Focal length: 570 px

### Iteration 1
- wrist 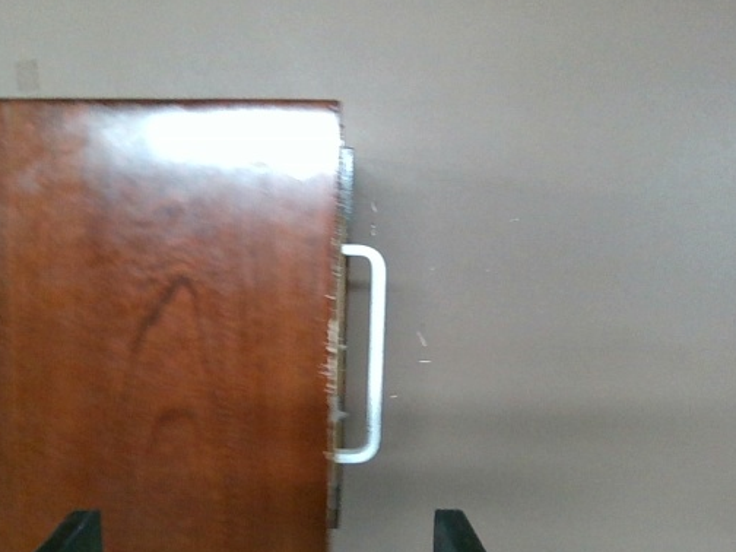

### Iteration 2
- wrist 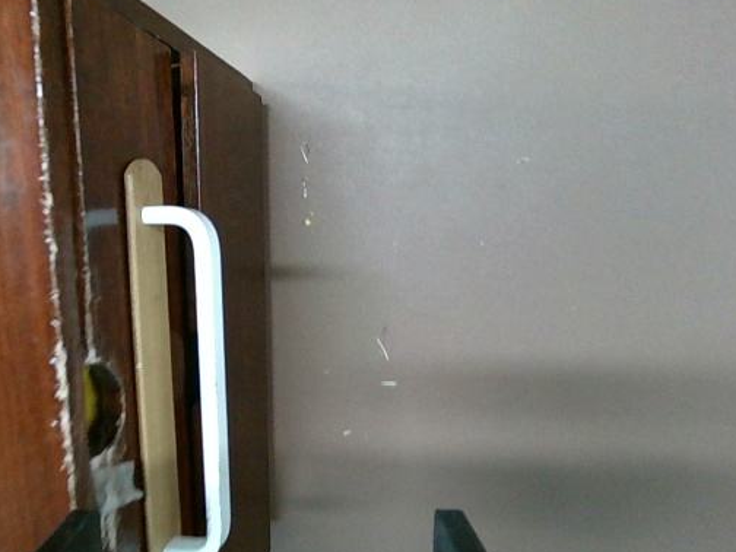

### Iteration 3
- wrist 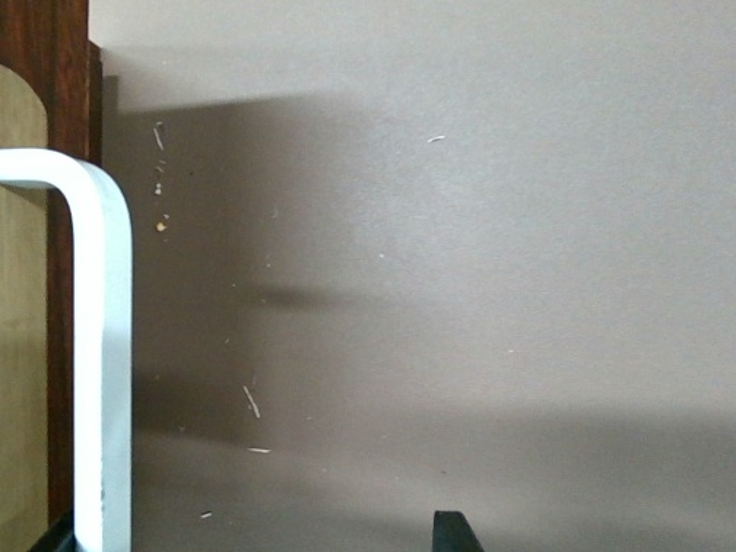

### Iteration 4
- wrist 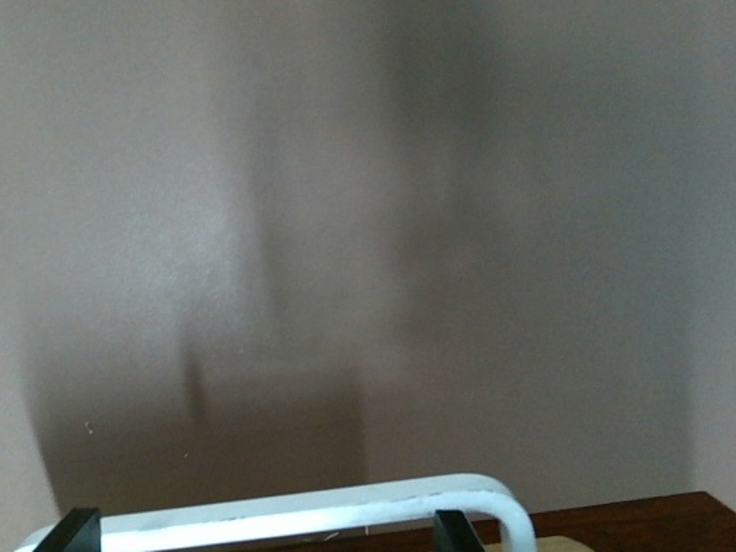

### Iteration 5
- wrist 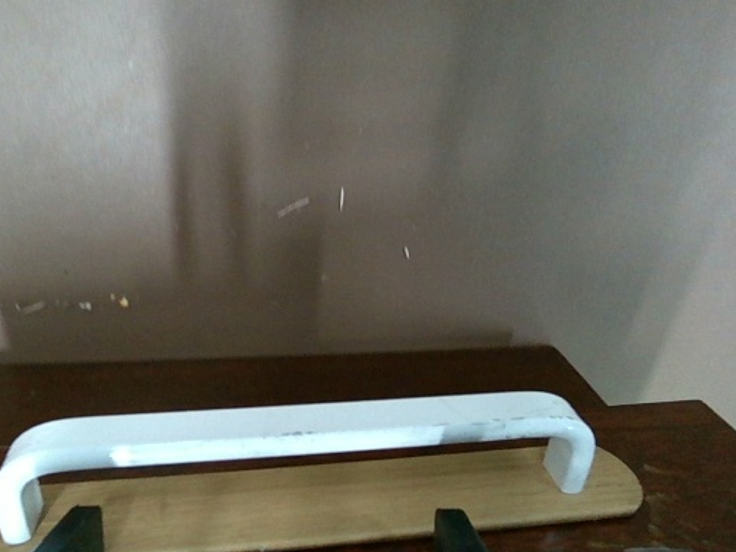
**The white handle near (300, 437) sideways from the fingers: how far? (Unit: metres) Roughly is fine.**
0.01 metres to the right

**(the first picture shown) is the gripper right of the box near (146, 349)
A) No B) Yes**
B) Yes

